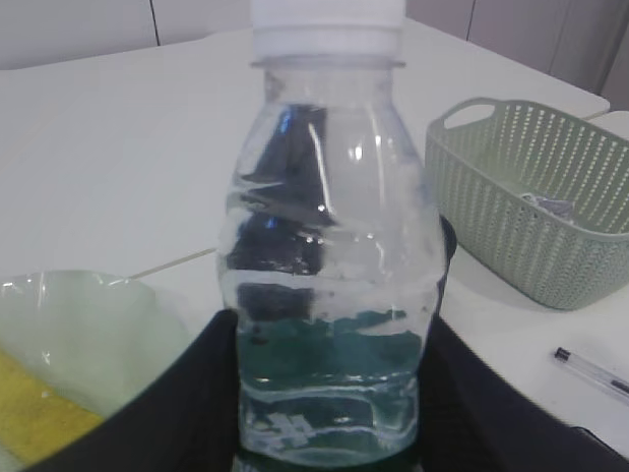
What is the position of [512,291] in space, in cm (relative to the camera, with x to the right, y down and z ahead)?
(17.0, 4.7, 43.1)

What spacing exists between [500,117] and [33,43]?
2.394ft

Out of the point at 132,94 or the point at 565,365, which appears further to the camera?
the point at 132,94

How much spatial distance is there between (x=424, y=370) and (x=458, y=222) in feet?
1.237

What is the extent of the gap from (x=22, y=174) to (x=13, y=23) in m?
0.357

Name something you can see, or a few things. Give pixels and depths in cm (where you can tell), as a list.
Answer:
- bottle (327, 253): 9.9 cm
- basket (542, 208)
- plate (83, 330): 37.1 cm
- banana (35, 422): 30.2 cm

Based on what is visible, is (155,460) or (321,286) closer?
(155,460)

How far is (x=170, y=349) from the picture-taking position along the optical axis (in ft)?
1.105

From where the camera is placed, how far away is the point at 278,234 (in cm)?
10.2

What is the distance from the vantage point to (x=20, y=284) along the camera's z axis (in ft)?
1.212

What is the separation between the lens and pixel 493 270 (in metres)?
0.444

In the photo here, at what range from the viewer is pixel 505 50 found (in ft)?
4.421

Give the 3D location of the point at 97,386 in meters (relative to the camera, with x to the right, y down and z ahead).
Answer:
(-0.152, 0.105, 0.359)

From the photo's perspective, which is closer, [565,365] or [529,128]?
[565,365]

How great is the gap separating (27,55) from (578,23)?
1426mm

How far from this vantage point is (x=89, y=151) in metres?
0.613

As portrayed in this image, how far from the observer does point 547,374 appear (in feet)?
1.199

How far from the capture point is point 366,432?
0.338 ft
